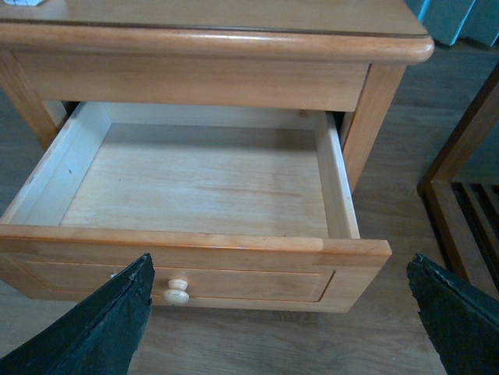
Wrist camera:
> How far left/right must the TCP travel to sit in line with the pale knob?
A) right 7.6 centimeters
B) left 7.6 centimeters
B
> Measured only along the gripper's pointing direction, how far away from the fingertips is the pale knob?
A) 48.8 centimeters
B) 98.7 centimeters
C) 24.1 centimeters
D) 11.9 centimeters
D
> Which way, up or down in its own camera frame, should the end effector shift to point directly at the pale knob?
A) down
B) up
A
